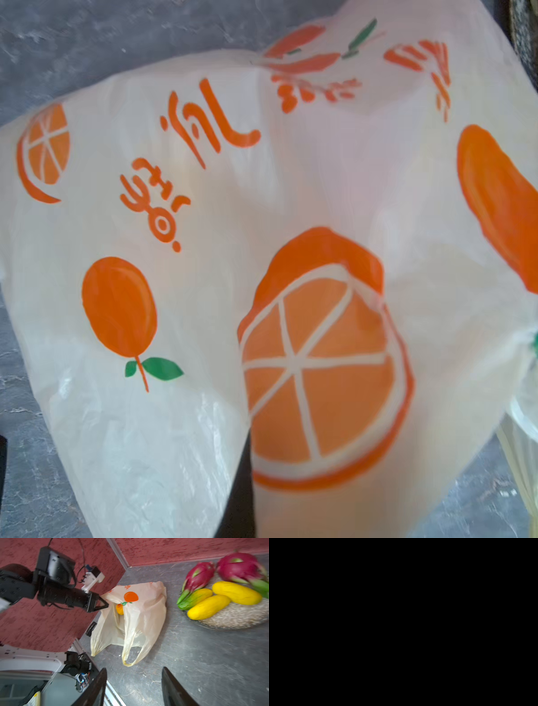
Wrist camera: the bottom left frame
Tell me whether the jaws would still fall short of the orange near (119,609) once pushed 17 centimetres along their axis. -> Yes.
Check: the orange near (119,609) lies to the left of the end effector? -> Yes.
